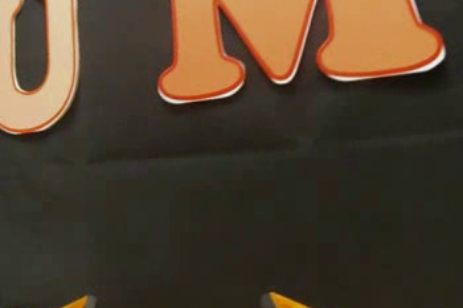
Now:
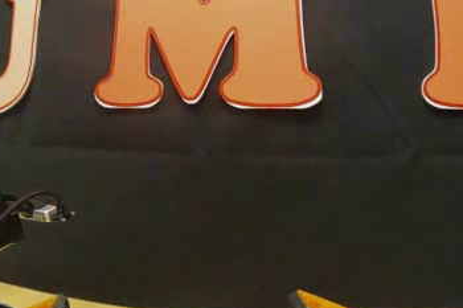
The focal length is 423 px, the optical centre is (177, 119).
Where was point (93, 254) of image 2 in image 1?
[190, 287]
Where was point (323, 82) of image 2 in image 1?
[442, 35]
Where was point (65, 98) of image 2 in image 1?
[123, 99]
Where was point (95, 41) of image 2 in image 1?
[151, 25]
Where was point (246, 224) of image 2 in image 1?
[376, 227]
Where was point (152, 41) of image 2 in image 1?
[222, 14]
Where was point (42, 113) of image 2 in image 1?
[97, 121]
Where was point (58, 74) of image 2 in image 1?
[110, 72]
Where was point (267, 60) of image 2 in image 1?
[370, 16]
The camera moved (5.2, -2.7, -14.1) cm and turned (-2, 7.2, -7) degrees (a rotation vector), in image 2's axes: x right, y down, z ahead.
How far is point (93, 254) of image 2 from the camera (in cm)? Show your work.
In image 1: (190, 287)
Lens distortion: too large to triangulate
Estimated depth ≈ 68.5 cm
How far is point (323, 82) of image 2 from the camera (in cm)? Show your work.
In image 1: (442, 35)
Lens distortion: too large to triangulate
Estimated depth ≈ 58.0 cm
